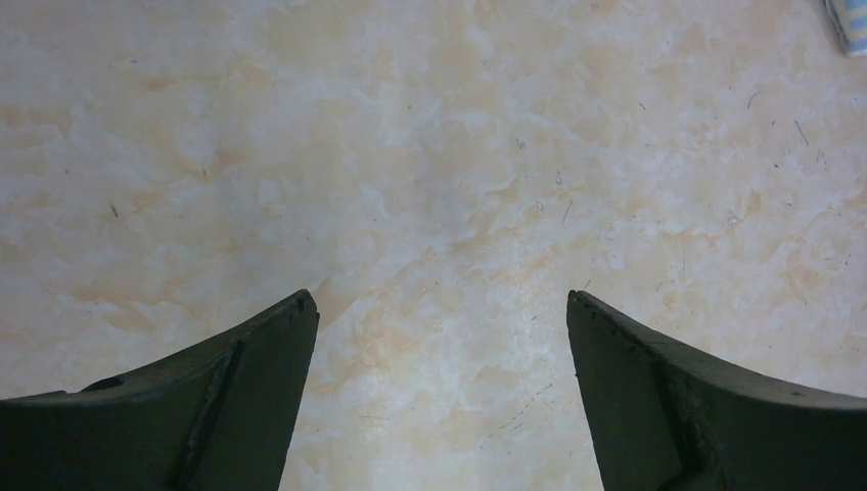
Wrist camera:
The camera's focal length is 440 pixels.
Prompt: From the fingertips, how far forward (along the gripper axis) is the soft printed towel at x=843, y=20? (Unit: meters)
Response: The fingertips would draw even with the soft printed towel at x=843, y=20 after a forward move of 0.294 meters.

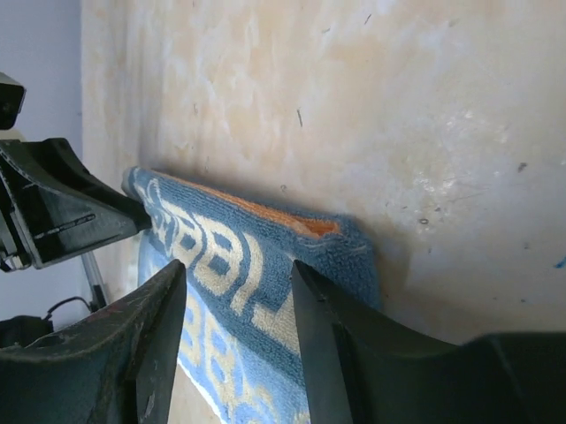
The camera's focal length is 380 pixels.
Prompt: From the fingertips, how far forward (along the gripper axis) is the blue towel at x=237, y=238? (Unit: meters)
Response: The fingertips would draw even with the blue towel at x=237, y=238 after a forward move of 0.026 meters.

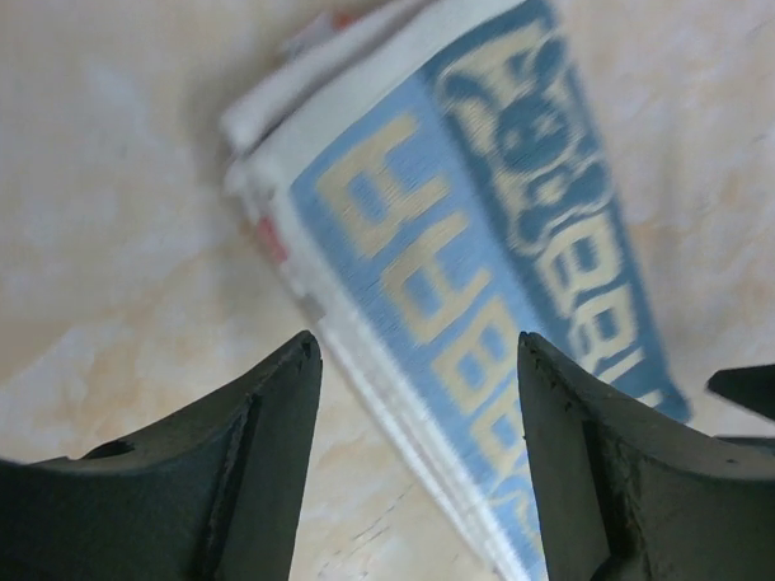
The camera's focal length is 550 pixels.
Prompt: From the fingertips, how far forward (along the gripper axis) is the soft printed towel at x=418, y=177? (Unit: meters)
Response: The fingertips would draw even with the soft printed towel at x=418, y=177 after a forward move of 0.068 meters.

